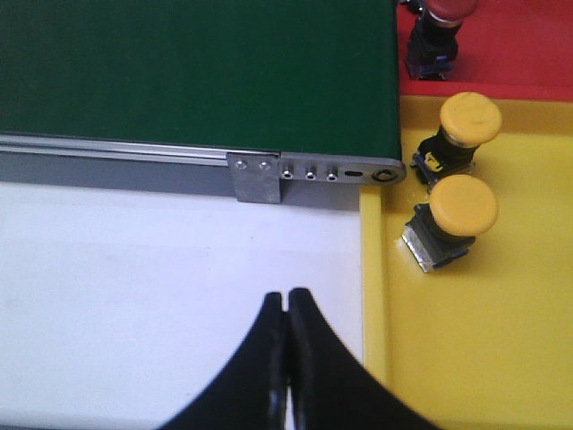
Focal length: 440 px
- distance from the spot at pixel (x=20, y=289) to the spot at pixel (x=29, y=285)? (Unit: m)
- 0.006 metres
- Distance from the spot at pixel (x=534, y=331) to the spot at pixel (x=423, y=61)?
A: 0.216 metres B: 0.441 metres
- A
- What's the depth of the spot at pixel (x=281, y=263) in this frame?
A: 0.456 metres B: 0.319 metres C: 0.224 metres
- B
- How far is the spot at pixel (x=452, y=172) to the spot at pixel (x=208, y=187)?
A: 0.763 metres B: 0.372 metres C: 0.181 metres D: 1.564 metres
- C
- Is distance camera to the spot at pixel (x=20, y=289) smaller than 0.6 metres?
A: No B: Yes
- B
